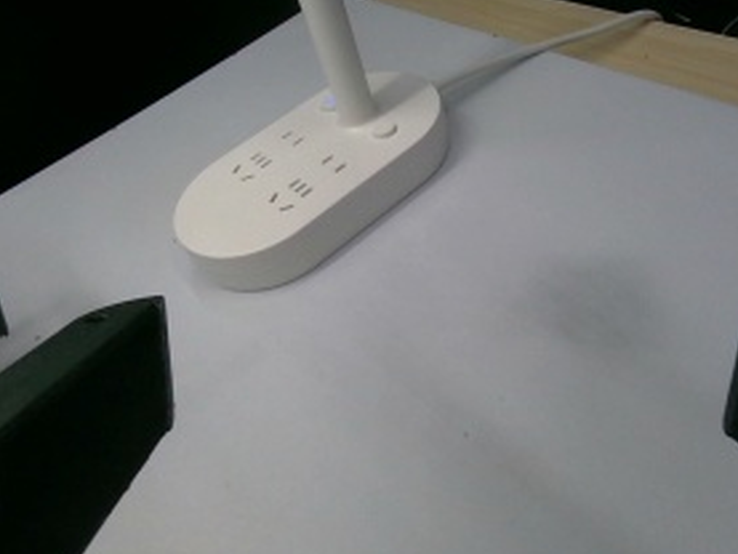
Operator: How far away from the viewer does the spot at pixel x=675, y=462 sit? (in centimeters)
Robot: 20.7
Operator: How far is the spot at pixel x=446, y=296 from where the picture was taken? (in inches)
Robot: 11.2
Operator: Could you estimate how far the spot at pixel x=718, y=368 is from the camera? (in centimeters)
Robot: 22.4
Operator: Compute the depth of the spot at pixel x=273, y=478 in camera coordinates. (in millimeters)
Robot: 248
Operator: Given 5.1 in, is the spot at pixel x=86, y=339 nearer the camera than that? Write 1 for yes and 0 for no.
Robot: 1
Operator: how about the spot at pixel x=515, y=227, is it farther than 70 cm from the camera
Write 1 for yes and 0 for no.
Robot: 0
